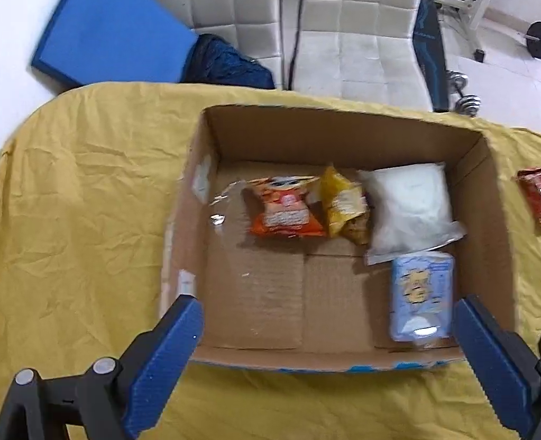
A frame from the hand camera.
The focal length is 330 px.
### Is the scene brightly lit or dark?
Brightly lit

### Judging from the image, how far is the orange snack bag at (284, 209) from the blue mat at (106, 29)? Tell me briefly.
~58.5 cm

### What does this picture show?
An open cardboard box holding a few packaged items sits on a cloth-covered table, with parts of a robot gripper visible at the lower edges.

### Which is the more faraway one, the orange snack bag at (284, 209) or the yellow tablecloth at (74, 225)? Tell me briefly.
The yellow tablecloth sits farther back.

### Say the depth of the open cardboard box at (498, 215). Tell me briefly.
It's about 28.7 cm away.

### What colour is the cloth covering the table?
Yellow

### What's farther from the viewpoint: the blue mat at (106, 29) or the blue tissue pack at (421, 294)? Tell me briefly.
The blue mat sits farther back.

